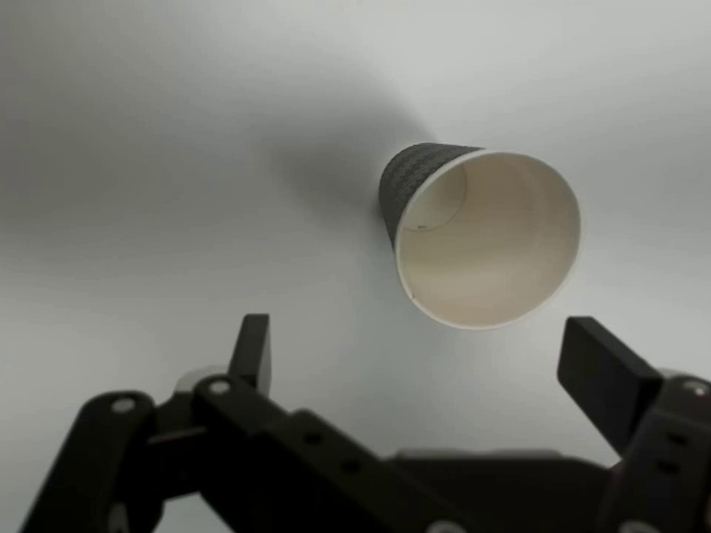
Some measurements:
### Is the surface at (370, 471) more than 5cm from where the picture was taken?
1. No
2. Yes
2

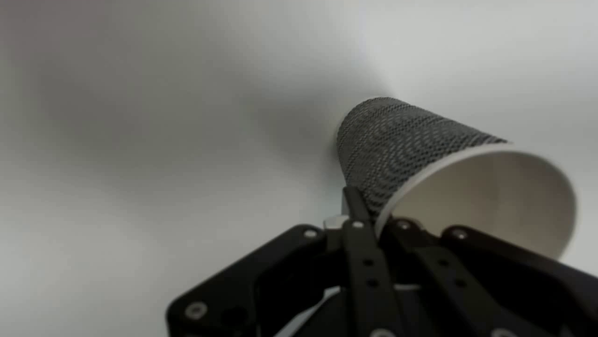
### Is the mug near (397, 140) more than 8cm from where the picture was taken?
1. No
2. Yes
2

